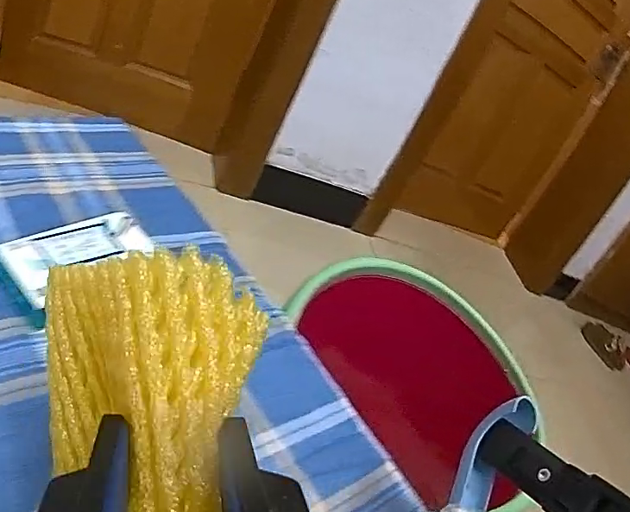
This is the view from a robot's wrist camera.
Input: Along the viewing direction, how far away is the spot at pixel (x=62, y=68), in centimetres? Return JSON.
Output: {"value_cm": 143.5}
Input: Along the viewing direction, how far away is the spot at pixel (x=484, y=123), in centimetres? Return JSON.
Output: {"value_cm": 183.5}
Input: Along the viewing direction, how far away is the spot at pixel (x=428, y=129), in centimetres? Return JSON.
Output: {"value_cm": 150.1}
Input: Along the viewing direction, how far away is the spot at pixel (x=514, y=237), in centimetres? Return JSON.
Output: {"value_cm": 218.7}
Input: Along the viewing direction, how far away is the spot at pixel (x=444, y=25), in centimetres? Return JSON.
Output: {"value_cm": 130.8}
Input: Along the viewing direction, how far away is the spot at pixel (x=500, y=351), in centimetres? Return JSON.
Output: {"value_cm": 46.3}
